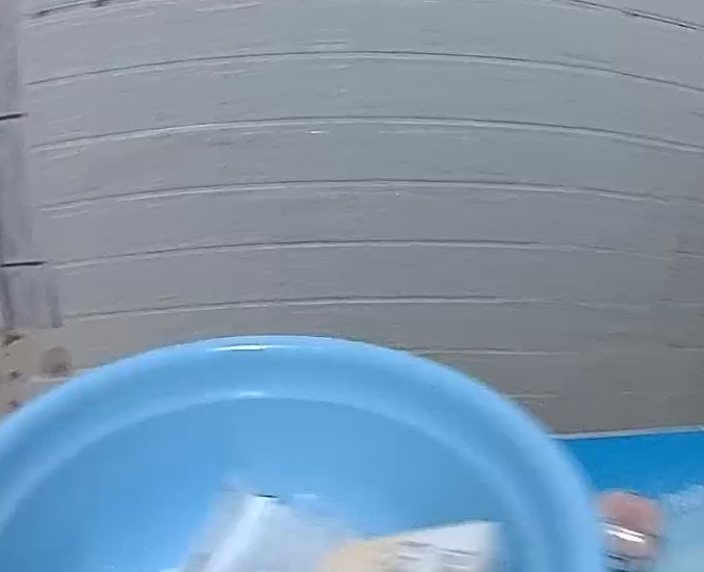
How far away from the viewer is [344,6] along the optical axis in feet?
2.194

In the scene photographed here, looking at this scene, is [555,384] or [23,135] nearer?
[23,135]

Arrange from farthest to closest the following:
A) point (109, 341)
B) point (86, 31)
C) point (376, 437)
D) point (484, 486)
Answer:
point (109, 341) > point (86, 31) > point (376, 437) > point (484, 486)

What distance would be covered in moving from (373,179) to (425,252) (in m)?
0.115

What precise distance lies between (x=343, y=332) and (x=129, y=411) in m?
0.545

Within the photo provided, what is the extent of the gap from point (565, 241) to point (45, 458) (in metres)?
0.687

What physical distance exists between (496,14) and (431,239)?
288mm

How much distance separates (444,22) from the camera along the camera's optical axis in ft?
2.227

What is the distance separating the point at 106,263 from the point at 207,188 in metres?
0.162

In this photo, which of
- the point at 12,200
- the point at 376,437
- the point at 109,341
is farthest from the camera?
the point at 109,341

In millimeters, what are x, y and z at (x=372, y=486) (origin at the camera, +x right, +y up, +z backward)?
(9, -97, -301)

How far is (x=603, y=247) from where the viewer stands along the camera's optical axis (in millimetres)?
796

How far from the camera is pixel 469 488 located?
0.857 ft

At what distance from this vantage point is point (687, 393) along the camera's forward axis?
898mm

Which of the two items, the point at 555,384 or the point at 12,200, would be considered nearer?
the point at 12,200

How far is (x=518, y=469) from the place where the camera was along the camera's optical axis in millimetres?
238

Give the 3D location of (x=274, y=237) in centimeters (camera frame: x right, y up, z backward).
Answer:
(-9.5, 6.0, -77.5)

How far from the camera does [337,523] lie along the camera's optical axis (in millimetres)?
294

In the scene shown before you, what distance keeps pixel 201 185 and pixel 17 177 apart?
24.2cm

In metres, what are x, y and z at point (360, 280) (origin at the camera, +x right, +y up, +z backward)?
(0.010, 0.007, -0.802)

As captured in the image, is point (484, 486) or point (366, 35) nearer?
point (484, 486)

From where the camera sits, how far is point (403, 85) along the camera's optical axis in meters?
0.707

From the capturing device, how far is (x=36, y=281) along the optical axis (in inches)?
30.52
